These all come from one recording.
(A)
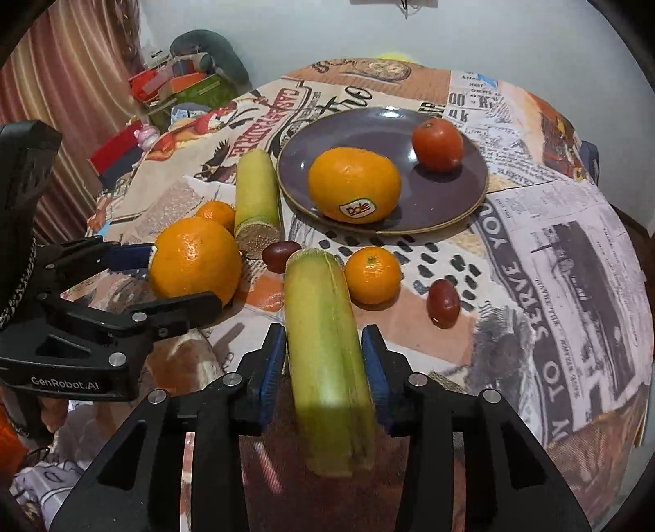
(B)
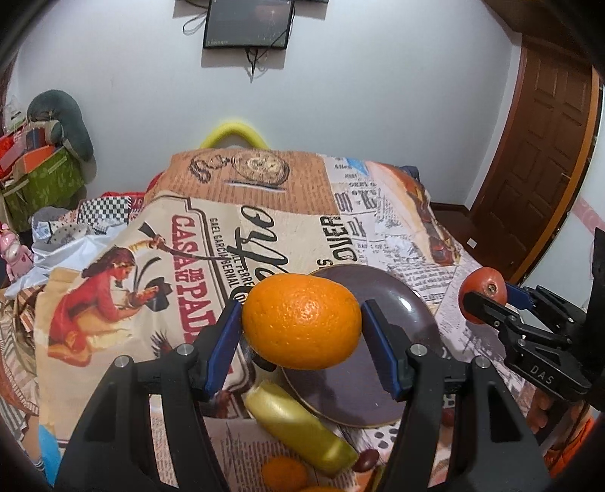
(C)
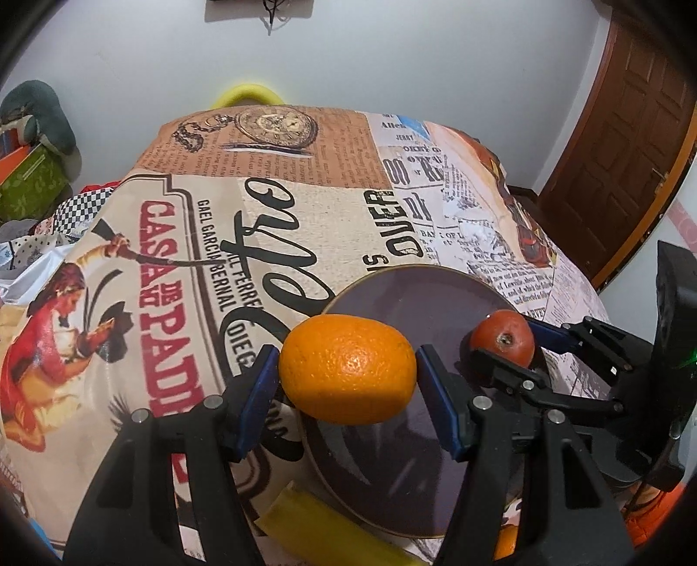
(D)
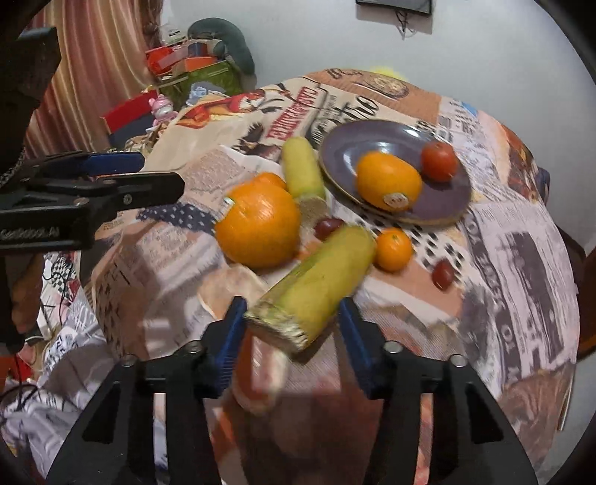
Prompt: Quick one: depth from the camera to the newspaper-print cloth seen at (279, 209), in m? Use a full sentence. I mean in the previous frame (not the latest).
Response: The depth of the newspaper-print cloth seen at (279, 209) is 0.26 meters.

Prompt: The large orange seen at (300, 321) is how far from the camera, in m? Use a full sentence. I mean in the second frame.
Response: The depth of the large orange seen at (300, 321) is 0.10 meters.

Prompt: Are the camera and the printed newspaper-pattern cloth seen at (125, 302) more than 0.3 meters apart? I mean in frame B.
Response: No.

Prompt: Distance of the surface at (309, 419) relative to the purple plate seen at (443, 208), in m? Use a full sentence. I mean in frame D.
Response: The purple plate seen at (443, 208) and the surface at (309, 419) sit about 0.22 meters from each other.

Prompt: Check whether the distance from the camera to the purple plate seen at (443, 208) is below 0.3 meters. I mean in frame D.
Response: Yes.

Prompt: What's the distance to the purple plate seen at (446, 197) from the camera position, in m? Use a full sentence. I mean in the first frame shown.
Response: As far as I can tell, the purple plate seen at (446, 197) is 0.18 meters from the camera.

